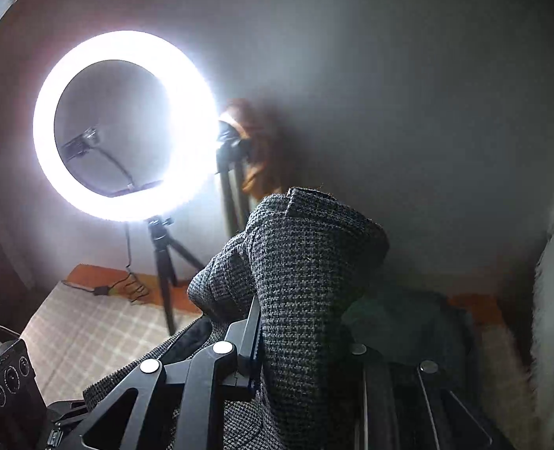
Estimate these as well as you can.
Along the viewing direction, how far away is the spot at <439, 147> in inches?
9.0
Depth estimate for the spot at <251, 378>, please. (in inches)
2.7
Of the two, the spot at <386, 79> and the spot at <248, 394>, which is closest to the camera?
spot at <248, 394>
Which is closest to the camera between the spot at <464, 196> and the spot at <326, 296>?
spot at <326, 296>
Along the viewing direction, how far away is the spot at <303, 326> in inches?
3.2
